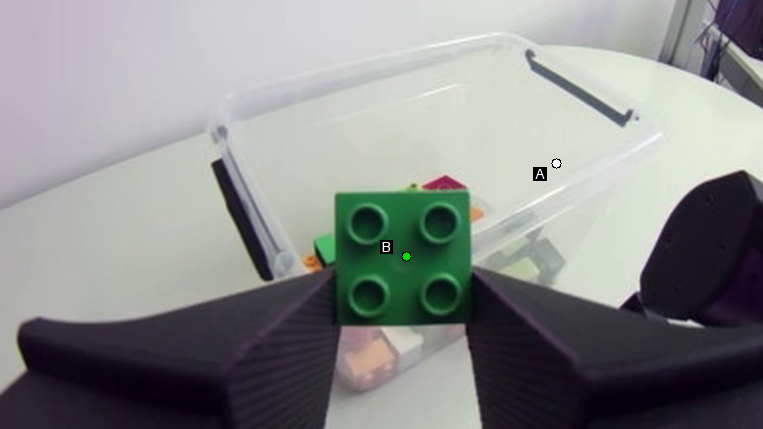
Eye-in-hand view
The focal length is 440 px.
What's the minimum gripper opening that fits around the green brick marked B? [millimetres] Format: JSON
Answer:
{"estimate_mm": 31}
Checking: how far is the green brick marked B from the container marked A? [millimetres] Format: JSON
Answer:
{"estimate_mm": 322}
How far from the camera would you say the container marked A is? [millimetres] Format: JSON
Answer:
{"estimate_mm": 387}
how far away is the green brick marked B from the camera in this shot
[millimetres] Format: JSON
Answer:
{"estimate_mm": 97}
